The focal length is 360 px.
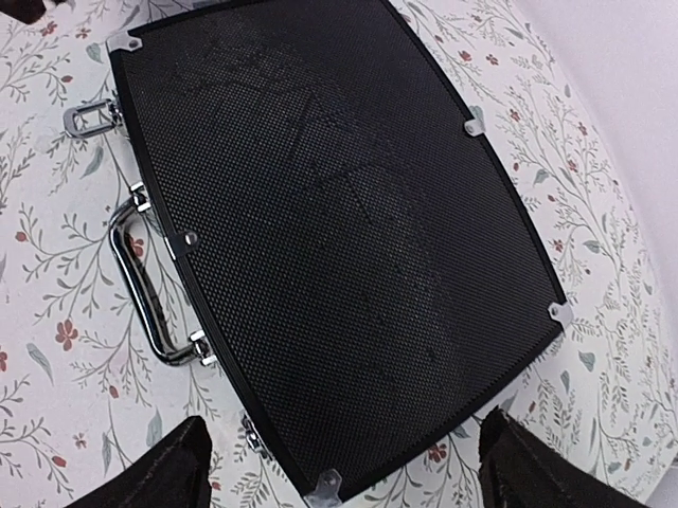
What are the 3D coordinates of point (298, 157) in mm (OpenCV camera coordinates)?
(-22, -49, 180)

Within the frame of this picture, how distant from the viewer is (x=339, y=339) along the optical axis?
166 millimetres

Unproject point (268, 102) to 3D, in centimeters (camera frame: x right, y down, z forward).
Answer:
(-3.9, -8.2, 18.3)

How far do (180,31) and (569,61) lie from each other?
476 millimetres

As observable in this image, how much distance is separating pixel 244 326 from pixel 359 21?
0.689ft

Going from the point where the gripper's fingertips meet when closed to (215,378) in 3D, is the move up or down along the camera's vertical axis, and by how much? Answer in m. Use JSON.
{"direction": "down", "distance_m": 0.025}

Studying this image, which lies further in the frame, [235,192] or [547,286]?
[547,286]

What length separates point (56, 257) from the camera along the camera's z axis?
0.615ft

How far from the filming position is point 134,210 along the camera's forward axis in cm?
20.1

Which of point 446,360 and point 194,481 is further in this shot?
point 446,360

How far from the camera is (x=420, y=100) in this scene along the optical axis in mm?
211

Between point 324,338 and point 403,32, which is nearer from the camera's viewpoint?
point 324,338

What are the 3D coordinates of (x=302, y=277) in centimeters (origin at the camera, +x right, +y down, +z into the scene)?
(-1.8, 1.2, 16.7)

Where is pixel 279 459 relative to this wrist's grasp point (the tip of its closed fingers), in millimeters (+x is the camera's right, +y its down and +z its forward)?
(-30, 43, 52)

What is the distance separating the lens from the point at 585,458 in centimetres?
26.2

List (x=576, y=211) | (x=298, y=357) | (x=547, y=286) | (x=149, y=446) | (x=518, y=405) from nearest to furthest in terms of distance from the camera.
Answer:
(x=298, y=357)
(x=149, y=446)
(x=547, y=286)
(x=518, y=405)
(x=576, y=211)

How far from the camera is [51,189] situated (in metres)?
0.194

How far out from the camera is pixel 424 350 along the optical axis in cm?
17.6

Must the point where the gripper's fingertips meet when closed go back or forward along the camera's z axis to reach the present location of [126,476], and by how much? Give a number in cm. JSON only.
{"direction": "back", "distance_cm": 3.6}

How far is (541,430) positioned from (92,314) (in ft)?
1.170

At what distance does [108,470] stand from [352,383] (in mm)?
172

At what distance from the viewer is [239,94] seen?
180 mm

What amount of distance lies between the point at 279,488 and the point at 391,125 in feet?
0.773

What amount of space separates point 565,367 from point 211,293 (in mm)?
301

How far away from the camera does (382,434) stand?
0.160 metres

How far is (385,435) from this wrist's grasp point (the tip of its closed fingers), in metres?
0.079

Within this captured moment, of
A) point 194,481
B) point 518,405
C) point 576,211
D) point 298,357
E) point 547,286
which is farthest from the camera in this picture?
point 576,211
